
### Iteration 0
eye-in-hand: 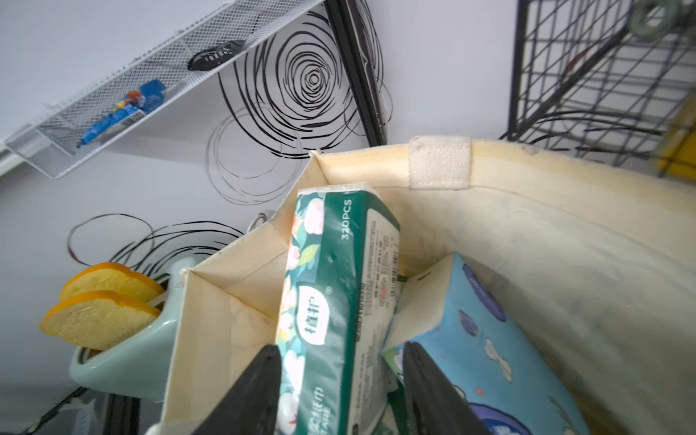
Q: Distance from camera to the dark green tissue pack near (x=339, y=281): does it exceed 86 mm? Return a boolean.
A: true
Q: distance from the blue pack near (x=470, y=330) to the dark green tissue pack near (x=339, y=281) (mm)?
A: roughly 86 mm

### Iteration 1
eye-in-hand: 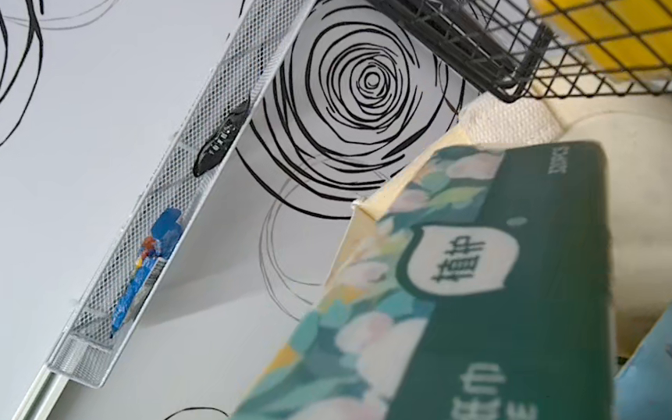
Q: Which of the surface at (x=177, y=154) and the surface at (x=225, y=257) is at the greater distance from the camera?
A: the surface at (x=225, y=257)
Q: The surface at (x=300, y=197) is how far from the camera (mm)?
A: roughly 643 mm
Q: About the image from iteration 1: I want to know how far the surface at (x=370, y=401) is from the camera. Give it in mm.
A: roughly 76 mm
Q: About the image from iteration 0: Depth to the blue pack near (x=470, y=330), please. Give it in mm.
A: roughly 148 mm
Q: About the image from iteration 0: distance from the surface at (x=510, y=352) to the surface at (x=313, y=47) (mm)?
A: roughly 526 mm
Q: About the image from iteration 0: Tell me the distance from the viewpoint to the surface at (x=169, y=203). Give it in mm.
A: roughly 471 mm
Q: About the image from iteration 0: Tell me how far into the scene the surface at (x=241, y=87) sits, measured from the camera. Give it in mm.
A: roughly 444 mm
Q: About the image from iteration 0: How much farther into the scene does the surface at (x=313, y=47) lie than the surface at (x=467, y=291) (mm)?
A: roughly 299 mm
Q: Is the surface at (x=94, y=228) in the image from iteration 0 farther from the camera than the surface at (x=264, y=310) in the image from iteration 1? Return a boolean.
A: false
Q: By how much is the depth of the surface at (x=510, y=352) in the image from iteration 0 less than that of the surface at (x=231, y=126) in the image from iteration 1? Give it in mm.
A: 355 mm
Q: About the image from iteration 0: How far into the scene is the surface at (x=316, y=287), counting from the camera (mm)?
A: roughly 140 mm
